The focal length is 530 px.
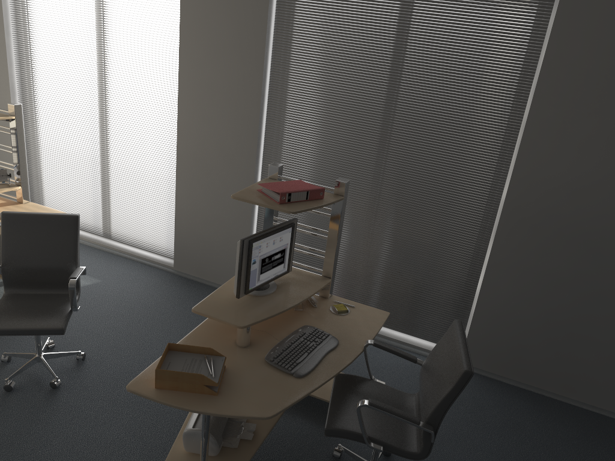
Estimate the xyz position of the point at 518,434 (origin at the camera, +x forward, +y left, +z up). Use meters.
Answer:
(3.68, -1.46, -1.41)

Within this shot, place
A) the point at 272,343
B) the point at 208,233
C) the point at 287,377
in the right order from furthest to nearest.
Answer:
1. the point at 208,233
2. the point at 272,343
3. the point at 287,377

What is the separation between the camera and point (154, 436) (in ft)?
10.8

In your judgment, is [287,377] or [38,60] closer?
[287,377]

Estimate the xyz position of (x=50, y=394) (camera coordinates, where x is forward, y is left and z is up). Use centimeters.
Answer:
(351, 170, -108)

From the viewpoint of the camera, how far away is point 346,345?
3.14 m

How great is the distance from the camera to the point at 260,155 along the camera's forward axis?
4.55 metres

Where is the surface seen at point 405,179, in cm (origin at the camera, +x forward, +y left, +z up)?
(412, -76, 39)

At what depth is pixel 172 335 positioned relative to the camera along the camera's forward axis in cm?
427

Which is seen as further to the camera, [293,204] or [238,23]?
[238,23]

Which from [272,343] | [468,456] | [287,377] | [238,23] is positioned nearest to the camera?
[287,377]

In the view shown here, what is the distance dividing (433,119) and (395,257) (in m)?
1.15

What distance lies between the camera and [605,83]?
132 inches

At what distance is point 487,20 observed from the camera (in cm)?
356

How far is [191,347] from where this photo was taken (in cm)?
277

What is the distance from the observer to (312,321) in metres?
3.34

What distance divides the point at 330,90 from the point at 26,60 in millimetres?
3175

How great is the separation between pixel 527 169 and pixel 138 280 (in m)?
3.50

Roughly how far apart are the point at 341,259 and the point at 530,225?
1.53m

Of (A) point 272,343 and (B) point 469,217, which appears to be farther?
(B) point 469,217

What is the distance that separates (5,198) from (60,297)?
1470 mm

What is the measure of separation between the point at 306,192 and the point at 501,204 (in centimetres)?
166

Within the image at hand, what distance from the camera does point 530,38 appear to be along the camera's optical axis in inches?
138
